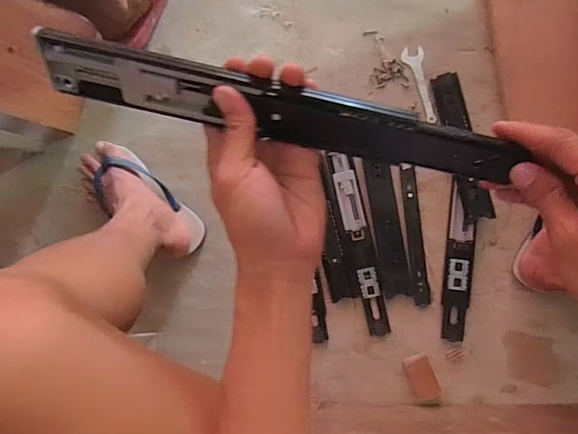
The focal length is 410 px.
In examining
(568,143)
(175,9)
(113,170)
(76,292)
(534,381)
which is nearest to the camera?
(568,143)

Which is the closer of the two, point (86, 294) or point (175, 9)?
point (86, 294)

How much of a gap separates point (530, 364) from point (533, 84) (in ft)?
1.578

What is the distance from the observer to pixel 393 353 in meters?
0.643

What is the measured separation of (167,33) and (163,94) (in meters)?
0.574

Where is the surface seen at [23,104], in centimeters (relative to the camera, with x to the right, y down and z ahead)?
(-43.4, -18.3, 73.0)

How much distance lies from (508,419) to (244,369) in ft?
1.573

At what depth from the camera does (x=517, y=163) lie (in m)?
0.268

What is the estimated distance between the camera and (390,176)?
2.176ft

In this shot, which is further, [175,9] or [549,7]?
[175,9]

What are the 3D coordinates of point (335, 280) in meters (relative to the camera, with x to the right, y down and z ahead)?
(0.079, 0.106, 0.667)

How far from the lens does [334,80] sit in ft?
2.336

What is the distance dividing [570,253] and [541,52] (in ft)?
1.974

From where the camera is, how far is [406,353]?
25.02 inches

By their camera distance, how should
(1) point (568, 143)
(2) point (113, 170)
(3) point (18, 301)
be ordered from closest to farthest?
(1) point (568, 143) → (3) point (18, 301) → (2) point (113, 170)

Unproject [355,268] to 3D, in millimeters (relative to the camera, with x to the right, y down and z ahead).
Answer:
(112, 86, 663)

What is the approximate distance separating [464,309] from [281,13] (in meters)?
0.603

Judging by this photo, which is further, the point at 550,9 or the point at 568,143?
the point at 550,9

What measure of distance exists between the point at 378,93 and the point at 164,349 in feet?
1.919

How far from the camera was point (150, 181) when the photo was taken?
738mm

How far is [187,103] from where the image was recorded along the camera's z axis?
296mm

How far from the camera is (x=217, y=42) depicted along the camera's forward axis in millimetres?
769

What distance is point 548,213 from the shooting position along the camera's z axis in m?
0.246
